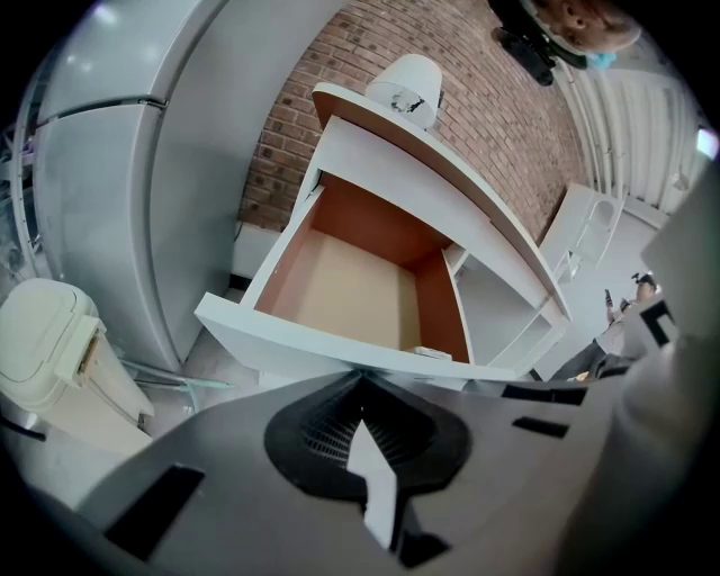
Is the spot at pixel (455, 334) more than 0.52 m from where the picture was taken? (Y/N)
N
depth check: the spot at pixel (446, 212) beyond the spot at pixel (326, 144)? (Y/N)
Y
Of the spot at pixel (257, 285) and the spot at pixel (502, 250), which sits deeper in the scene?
spot at pixel (502, 250)
